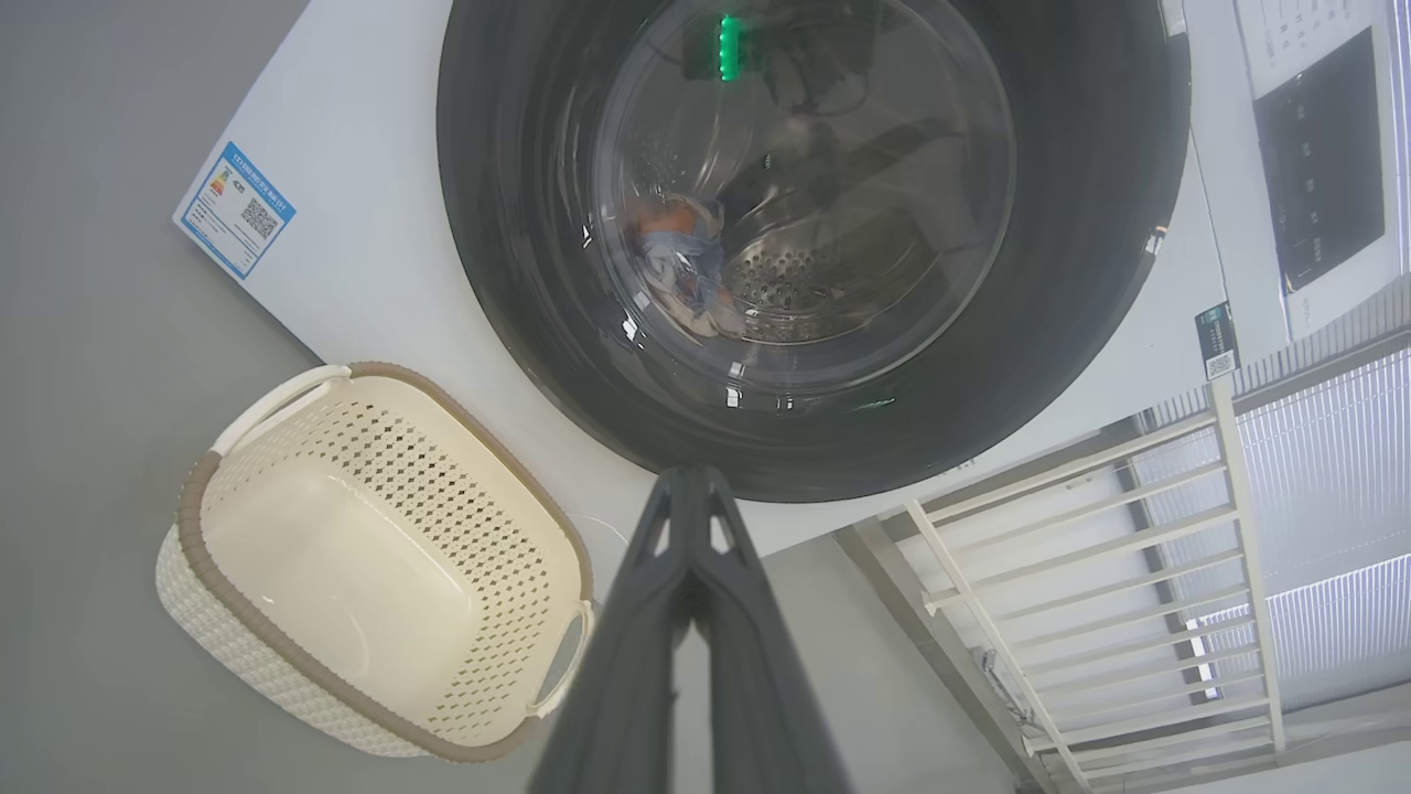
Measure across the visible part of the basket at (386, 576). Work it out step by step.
Physical size ≈ 28.0 cm
Edges: (227, 430), (540, 718)
Size in the image = sqrt((540 - 227)^2 + (718 - 430)^2) = 425 px
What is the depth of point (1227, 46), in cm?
29.5
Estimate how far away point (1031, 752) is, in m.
1.91
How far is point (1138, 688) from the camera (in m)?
1.81
